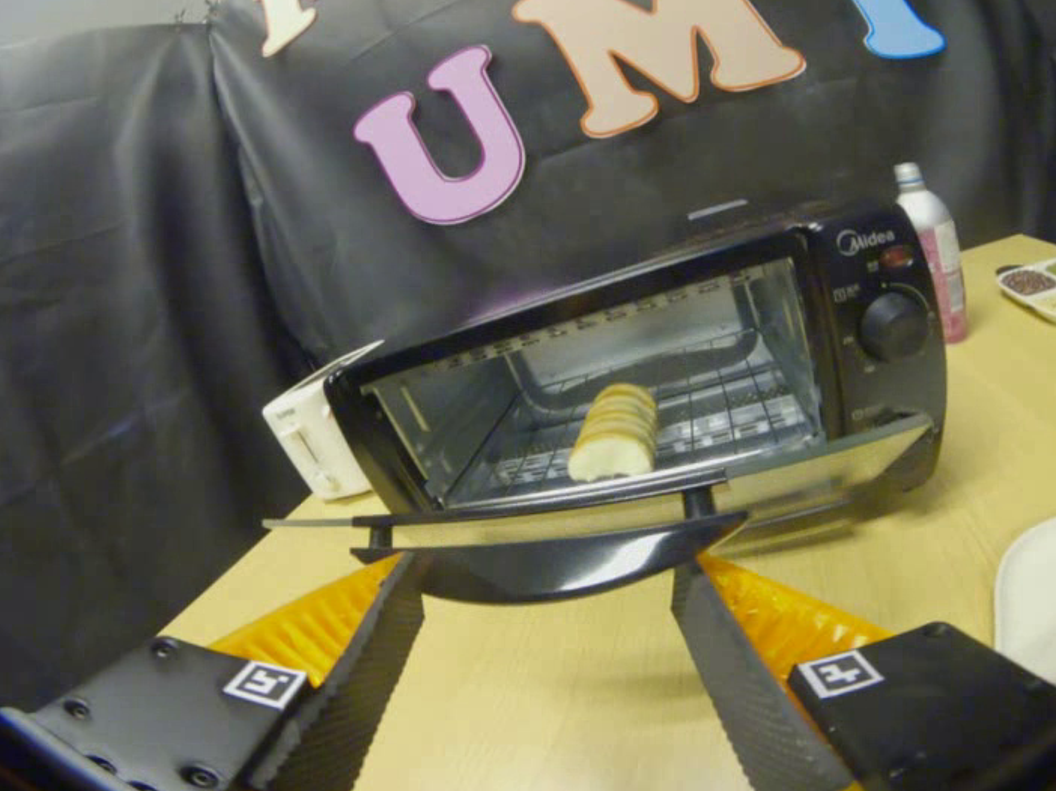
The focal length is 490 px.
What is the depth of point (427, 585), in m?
0.131
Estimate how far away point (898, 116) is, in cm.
47.1
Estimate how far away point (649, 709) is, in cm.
19.0
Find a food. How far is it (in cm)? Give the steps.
Pixel: (614, 433)
Opposite edges: (579, 433), (656, 433)
Span in the image = 656 - 579 = 77 px
Actual span ≈ 4.6 cm
Distance from the camera = focal length * actual span / span in the image = 490 * 4.6 / 77 = 29.3 cm
